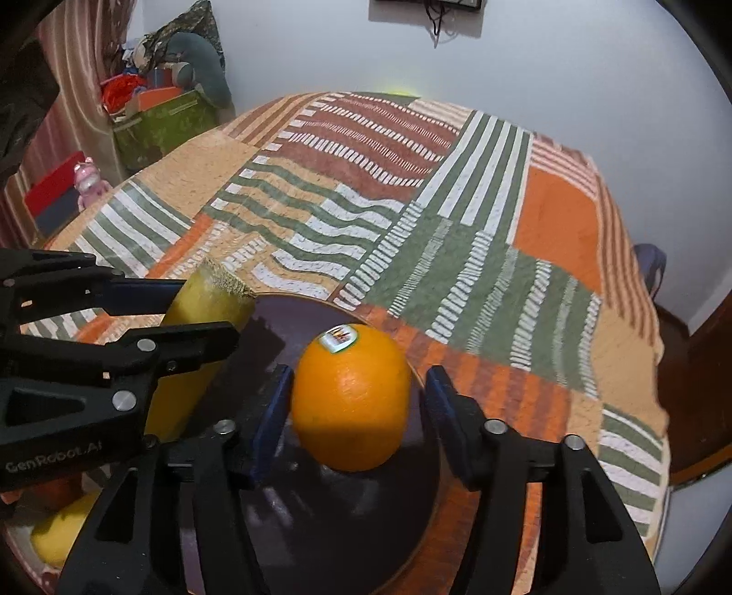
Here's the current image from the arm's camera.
Query: How much distance separates the camera from the point at (x=264, y=380) (centimeters)? Answer in JSON.
Result: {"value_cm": 15.3}
Query: Tell me the distance between the camera and the point at (x=534, y=430). (in centimeters) Answer in JSON.
Result: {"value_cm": 13.7}
Query: The point at (x=325, y=212) nearer to the lens than the point at (x=146, y=473)? Answer in JSON.
Result: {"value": false}
Query: If you measured from the camera, would the point at (x=515, y=208) or the point at (x=386, y=280) be closer? Answer in JSON.
Result: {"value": "point at (x=386, y=280)"}
Query: Along the viewing direction, how far away is the point at (x=441, y=284) (centimeters)? Answer in JSON.
Result: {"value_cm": 21.2}
Query: Distance of the point at (x=264, y=380) relative to the point at (x=441, y=284) (centimeters)? Answer in JSON.
Result: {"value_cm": 14.5}
